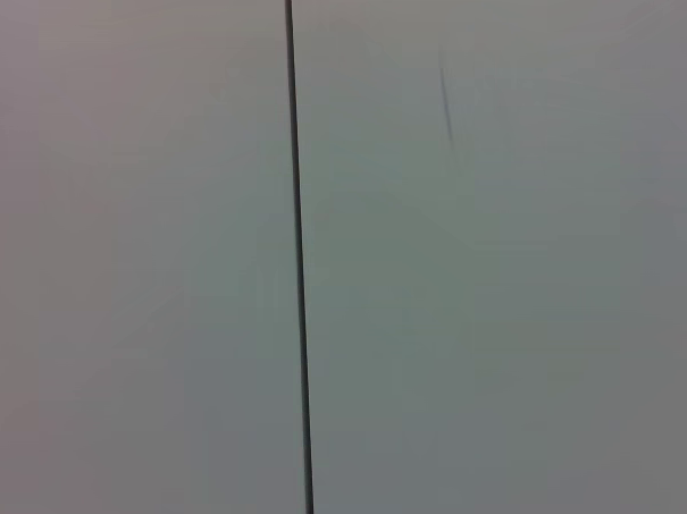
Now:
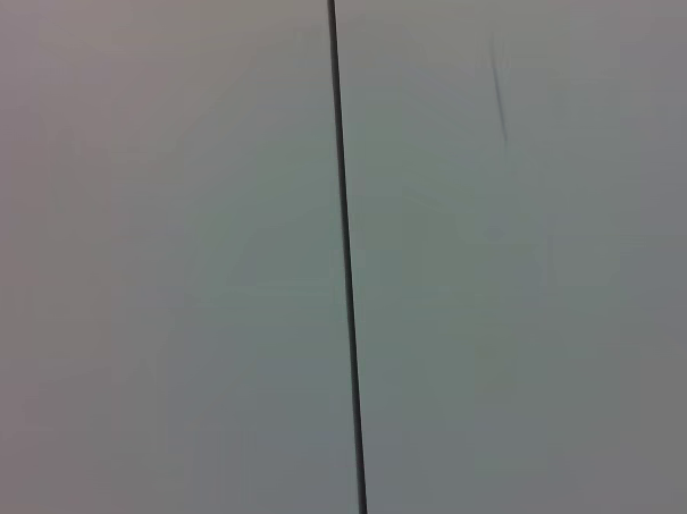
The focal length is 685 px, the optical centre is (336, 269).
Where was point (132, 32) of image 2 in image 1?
[92, 28]
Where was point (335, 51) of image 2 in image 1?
[291, 54]
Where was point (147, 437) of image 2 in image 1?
[97, 426]
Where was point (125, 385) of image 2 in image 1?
[77, 375]
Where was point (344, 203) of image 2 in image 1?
[297, 201]
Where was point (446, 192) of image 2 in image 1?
[395, 192]
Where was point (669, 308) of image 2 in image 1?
[601, 306]
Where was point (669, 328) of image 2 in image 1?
[600, 325]
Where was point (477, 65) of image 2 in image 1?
[427, 71]
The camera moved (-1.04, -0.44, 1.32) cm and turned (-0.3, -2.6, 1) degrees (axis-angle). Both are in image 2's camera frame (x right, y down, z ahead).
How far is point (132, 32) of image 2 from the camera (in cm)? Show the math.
Match in image 1: (92, 28)
Lens distortion: small
With the camera's turn undone = (92, 28) rotated by (0.3, 2.6, -1) degrees = (122, 32)
Parallax in x = 122 - 132 = -10 px
Pixels from centre = 122 - 336 = -214 px
Depth = (focal length × move right - pixels from centre × move ahead) / parallax = (685 × (-1.04) - (-214) × 1.32) / (-10) = (-712.4 - (-282.48)) / (-10) = -429.92 / (-10) = 43.0 cm
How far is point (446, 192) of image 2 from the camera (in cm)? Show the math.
Match in image 1: (395, 192)
Lens distortion: small
With the camera's turn undone = (395, 192) rotated by (0.3, 2.6, -1) degrees = (425, 187)
Parallax in x = 425 - 446 = -21 px
Pixels from centre = 425 - 336 = 89 px
Depth = (focal length × move right - pixels from centre × move ahead) / parallax = (685 × (-1.04) - 89 × 1.32) / (-21) = (-712.4 - 117.48) / (-21) = -829.88 / (-21) = 39.5 cm
